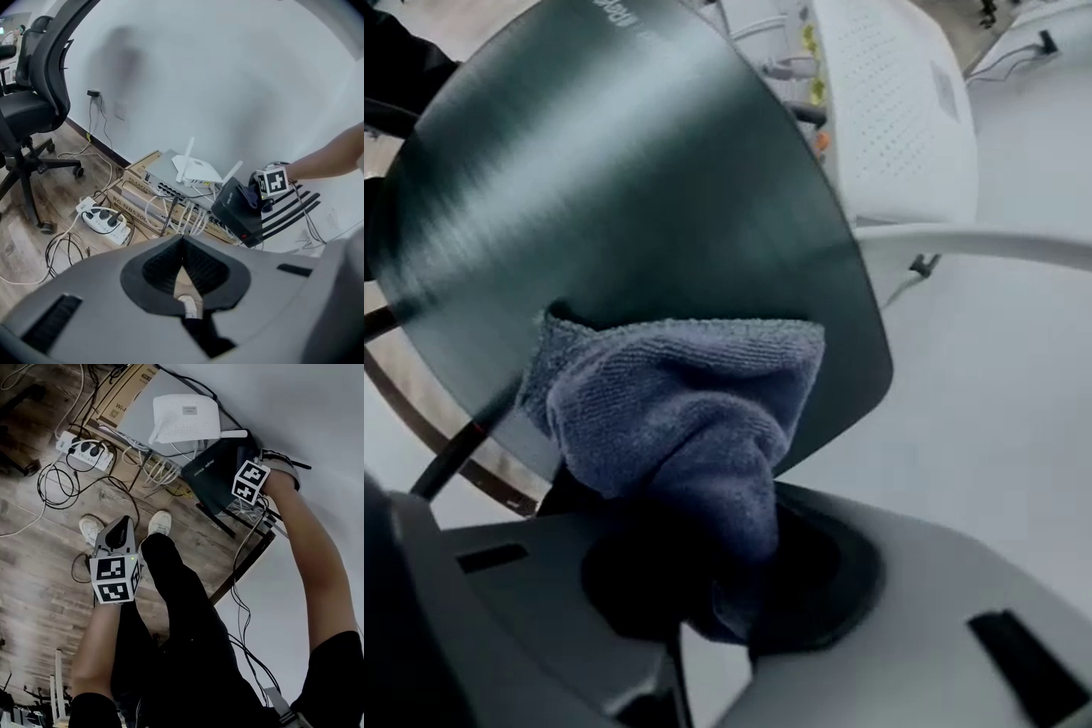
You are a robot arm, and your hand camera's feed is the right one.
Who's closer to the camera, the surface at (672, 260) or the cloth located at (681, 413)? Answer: The surface at (672, 260).
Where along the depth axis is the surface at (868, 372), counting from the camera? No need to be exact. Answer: About 99 mm.
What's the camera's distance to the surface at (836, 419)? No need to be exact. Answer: About 104 mm.
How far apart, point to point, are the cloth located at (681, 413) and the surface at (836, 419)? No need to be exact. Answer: About 73 mm.
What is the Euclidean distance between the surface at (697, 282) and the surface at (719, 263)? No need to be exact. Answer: About 9 mm.
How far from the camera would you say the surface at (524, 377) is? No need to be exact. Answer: About 86 mm.
